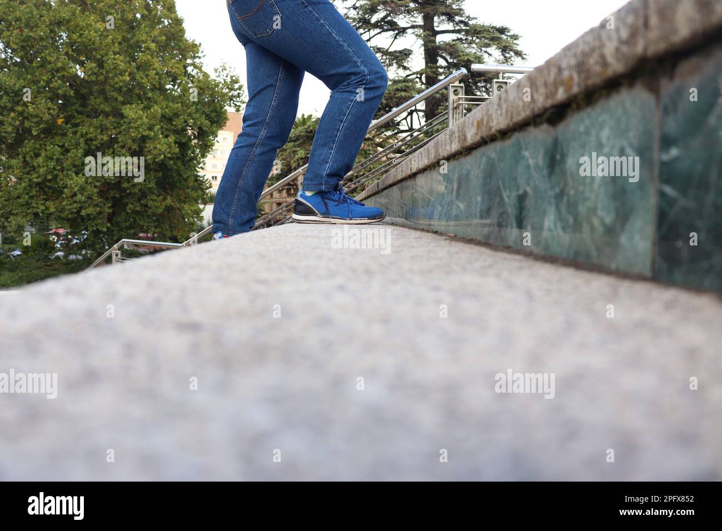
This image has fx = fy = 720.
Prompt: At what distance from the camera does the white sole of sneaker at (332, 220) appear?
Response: 217.8 centimeters.

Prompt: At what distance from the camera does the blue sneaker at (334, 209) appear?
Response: 217.9 centimeters.

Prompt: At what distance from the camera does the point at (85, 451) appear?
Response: 84.9 centimeters.

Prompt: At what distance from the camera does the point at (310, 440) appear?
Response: 85.9 centimeters.

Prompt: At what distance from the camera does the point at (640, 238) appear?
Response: 115.9 centimeters.

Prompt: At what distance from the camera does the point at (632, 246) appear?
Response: 117.2 centimeters.

